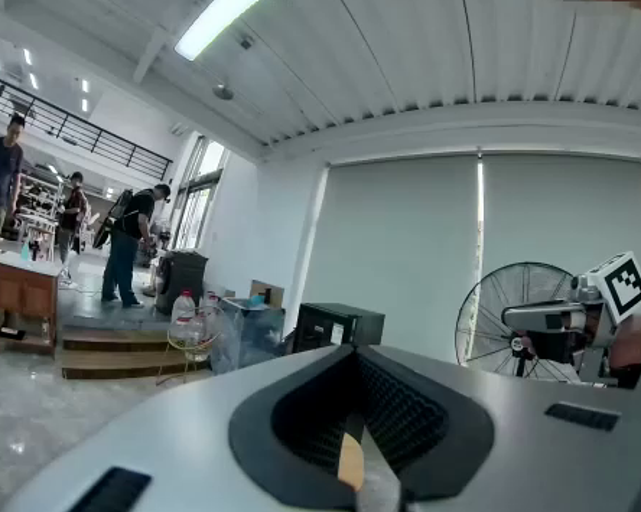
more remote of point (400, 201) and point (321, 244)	point (321, 244)
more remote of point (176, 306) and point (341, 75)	point (176, 306)
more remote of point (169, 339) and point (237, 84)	point (169, 339)
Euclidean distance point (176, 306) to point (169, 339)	0.38 m
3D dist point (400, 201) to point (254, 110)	1.96 m
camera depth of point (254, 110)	2.20 m
